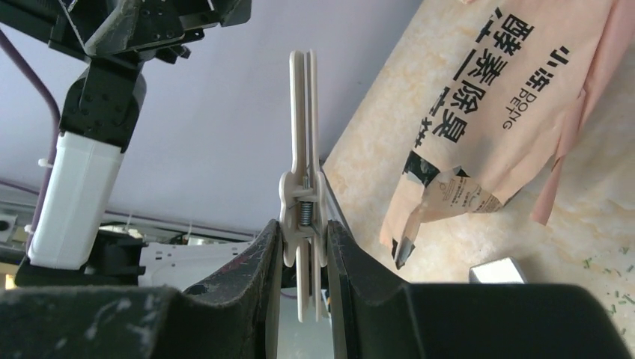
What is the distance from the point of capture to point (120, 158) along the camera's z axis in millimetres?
327

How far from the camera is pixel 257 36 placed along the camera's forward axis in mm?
596

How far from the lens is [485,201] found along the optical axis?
329mm

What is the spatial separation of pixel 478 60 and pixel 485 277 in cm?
22.3

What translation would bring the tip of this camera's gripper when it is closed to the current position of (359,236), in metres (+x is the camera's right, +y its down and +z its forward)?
(0.079, 0.080, 0.444)

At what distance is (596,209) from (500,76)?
16.5cm

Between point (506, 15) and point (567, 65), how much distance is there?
0.193 ft

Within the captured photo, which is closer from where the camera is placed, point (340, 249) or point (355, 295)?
point (355, 295)

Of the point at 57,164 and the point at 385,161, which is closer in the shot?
the point at 57,164

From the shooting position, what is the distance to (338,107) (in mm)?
739

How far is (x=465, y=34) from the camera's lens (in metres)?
0.48

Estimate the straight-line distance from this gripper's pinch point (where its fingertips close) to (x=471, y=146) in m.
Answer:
0.18

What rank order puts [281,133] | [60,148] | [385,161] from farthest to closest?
[281,133], [385,161], [60,148]

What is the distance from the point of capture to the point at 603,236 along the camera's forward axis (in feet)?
0.95

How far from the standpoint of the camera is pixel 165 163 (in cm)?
71.3

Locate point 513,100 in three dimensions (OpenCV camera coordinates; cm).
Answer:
(15.6, -6.5, 25.7)

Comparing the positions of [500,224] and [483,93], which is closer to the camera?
[483,93]

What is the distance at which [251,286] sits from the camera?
7.4 centimetres

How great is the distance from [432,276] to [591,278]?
178 mm

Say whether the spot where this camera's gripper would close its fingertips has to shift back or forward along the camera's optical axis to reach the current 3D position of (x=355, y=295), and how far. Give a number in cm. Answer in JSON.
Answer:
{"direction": "back", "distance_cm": 8.0}

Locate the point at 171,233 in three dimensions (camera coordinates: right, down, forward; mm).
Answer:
(-370, 132, 818)

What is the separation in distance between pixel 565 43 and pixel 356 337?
273 mm

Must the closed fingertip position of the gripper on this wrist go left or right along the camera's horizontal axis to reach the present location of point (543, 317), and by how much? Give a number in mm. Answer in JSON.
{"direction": "right", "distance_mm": 26}

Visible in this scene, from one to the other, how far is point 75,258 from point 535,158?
0.48 m

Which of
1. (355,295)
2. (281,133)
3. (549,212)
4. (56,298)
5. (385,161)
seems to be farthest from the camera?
(281,133)

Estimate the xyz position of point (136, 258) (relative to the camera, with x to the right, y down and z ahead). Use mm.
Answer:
(-247, 105, 438)

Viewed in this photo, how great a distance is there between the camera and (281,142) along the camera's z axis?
0.76 m
